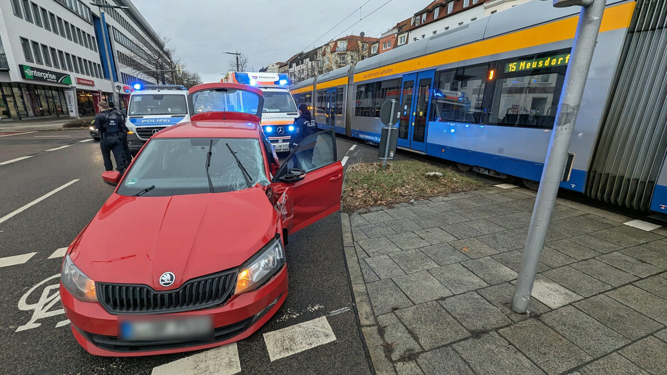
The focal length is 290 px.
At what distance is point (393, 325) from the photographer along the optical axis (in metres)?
2.59

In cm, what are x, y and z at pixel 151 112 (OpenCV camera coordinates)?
(-649, -268, 1037)

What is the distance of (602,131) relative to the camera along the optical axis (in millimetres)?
4812

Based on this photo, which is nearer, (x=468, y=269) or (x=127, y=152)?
(x=468, y=269)

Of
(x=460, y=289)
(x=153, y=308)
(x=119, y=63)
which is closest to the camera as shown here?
(x=153, y=308)

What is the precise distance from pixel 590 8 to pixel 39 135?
24.4 meters

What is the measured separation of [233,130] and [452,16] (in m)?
43.0

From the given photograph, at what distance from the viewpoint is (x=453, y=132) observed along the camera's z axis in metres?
7.77

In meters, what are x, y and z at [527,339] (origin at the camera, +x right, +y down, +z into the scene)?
(1.59, 1.24, 2.38)

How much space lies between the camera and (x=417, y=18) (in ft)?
148

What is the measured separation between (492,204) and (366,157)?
5574 mm

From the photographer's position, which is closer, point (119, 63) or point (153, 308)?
point (153, 308)

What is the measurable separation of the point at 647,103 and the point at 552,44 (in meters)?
1.82

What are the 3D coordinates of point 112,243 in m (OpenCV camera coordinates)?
(-1.70, 0.43, 2.23)

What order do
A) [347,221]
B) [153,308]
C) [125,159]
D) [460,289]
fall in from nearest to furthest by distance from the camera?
[153,308] < [460,289] < [347,221] < [125,159]

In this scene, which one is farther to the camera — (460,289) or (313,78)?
(313,78)

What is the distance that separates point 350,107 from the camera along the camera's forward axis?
14.0m

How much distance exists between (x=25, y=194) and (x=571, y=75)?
30.9 ft

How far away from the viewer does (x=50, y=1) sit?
29.1 meters

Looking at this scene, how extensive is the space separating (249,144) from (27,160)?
11324mm

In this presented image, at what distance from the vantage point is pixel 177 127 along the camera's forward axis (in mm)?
3986

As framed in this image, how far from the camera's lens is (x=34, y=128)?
68.7 ft

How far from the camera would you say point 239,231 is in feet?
7.79
